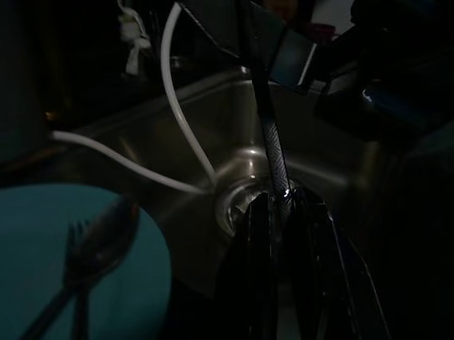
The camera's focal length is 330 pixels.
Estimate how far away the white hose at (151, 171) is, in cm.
42.6
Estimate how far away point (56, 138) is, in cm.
39.6
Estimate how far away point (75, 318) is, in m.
0.19
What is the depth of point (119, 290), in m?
0.21
